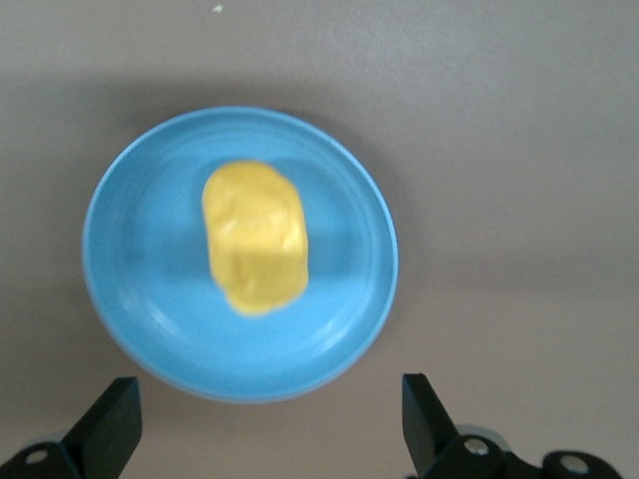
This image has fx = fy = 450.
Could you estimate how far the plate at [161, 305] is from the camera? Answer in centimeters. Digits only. 30.8
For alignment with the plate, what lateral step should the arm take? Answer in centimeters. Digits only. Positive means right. -8.4
